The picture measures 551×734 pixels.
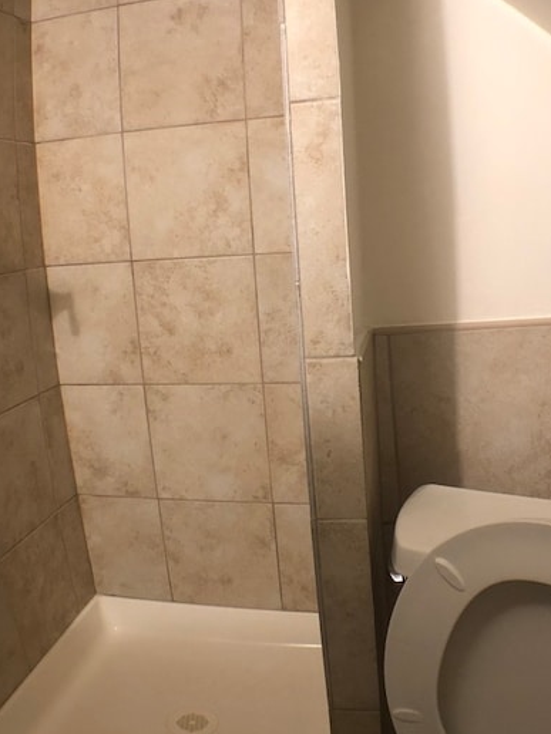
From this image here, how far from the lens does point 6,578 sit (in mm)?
1403

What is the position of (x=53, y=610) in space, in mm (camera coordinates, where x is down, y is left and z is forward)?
(609, 556, 1577)

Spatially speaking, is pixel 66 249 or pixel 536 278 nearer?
pixel 536 278

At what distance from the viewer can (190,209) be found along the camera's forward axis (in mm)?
1482

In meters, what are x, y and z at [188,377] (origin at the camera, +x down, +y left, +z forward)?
(0.03, 0.22, 1.57)

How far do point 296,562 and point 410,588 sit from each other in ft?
2.63

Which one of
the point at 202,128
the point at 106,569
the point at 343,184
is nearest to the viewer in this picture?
the point at 343,184

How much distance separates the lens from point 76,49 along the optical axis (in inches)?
57.7

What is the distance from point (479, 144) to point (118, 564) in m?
1.38

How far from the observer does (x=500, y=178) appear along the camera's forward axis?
1024 millimetres

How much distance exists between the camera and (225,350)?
1.54 meters

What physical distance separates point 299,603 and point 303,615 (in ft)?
0.10

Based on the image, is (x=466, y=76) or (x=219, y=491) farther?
(x=219, y=491)

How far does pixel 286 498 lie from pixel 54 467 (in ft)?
1.96

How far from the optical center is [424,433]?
1.12 metres

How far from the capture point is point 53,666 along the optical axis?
60.1 inches

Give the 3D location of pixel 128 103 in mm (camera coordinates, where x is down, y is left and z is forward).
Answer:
(-626, 347, 1462)

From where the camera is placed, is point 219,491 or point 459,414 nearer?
point 459,414

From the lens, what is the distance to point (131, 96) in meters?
1.46

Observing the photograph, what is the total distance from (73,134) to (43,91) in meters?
0.13

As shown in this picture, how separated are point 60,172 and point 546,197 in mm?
1115

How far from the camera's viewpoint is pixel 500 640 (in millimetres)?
871

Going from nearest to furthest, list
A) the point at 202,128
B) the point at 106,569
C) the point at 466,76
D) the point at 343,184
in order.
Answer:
the point at 343,184
the point at 466,76
the point at 202,128
the point at 106,569
